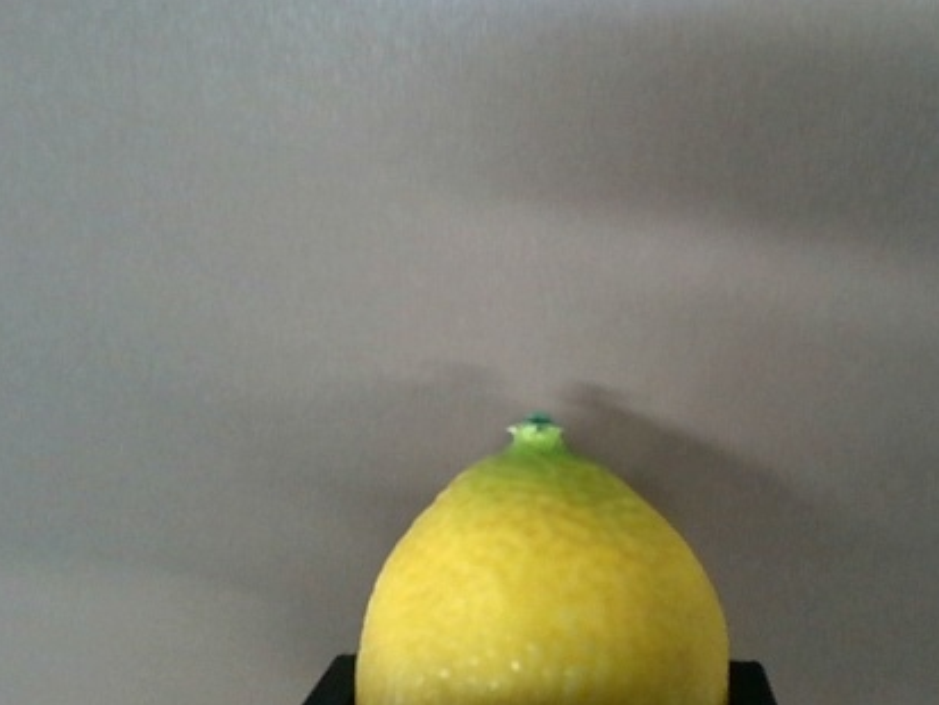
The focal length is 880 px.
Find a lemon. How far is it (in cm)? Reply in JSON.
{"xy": [542, 690], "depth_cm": 11.8}
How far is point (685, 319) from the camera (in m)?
0.164
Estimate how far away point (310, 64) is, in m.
0.153
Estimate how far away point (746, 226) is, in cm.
15.7
